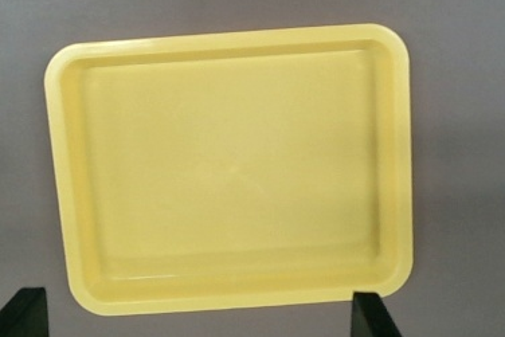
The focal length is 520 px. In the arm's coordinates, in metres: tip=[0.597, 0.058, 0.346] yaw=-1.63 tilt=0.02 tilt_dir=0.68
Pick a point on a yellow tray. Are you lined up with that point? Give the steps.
Yellow tray: at (231, 167)
Where the gripper would land: (229, 139)
Error right in the image ≈ 0.002 m
Error up in the image ≈ -0.029 m
Image right, in the arm's axes = (cos(yaw), sin(yaw)) = (cos(-1.63), sin(-1.63)) = (-0.059, -0.998)
Image up, in the arm's axes = (-sin(yaw), cos(yaw)) = (0.998, -0.059)
Move = error right * image right + error up * image up = 0.002 * (-0.059, -0.998) + (-0.029) * (0.998, -0.059) = (-0.029, 0.000) m
Target = tip + move = (0.597, 0.058) + (-0.029, 0.000) = (0.568, 0.058) m
Length of the move = sqrt((-0.029)^2 + 0.000^2) = 0.029 m
Lined up (within 0.02 m)? 0.029 >= 0.02, so no
